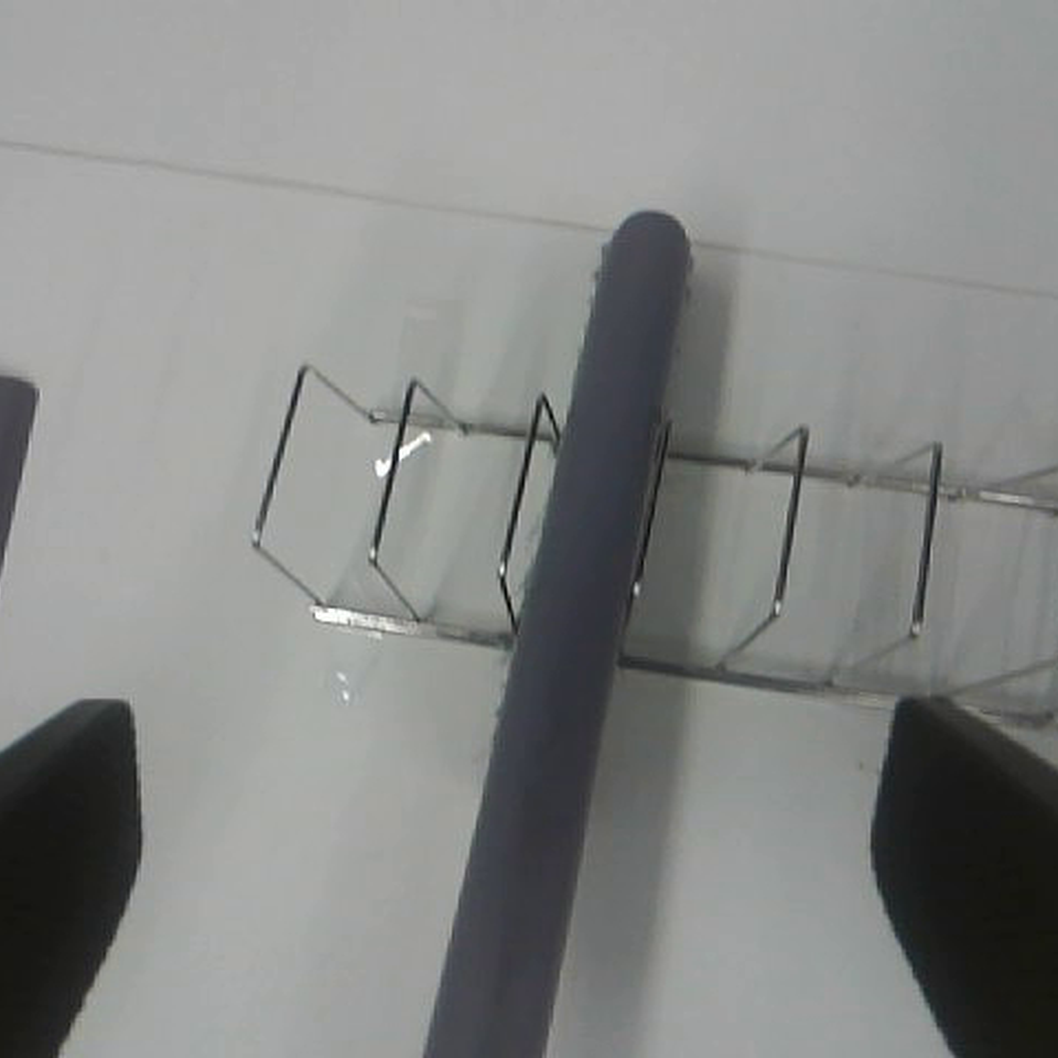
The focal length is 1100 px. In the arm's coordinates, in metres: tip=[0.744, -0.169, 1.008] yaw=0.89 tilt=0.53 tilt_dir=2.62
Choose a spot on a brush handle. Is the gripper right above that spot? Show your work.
Brush handle: pixel (576, 664)
Spot straight below the gripper: (552, 710)
Offset right in the picture ~ 0.006 m
Offset up in the picture ~ 0.013 m
Picture right, in the arm's axes = (cos(yaw), sin(yaw)) = (cos(0.89), sin(0.89)) = (0.629, 0.777)
Picture up, in the arm's axes = (-sin(yaw), cos(yaw)) = (-0.777, 0.629)
Move = offset right * picture right + offset up * picture up = 0.006 * (0.629, 0.777) + 0.013 * (-0.777, 0.629) = (-0.006, 0.013) m
New position = tip + move = (0.744, -0.169) + (-0.006, 0.013) = (0.738, -0.156) m
Distance to move = sqrt((-0.006)**2 + 0.013**2) = 0.014 m
Lined up (within 0.02 m)? 0.014 < 0.02, so yes
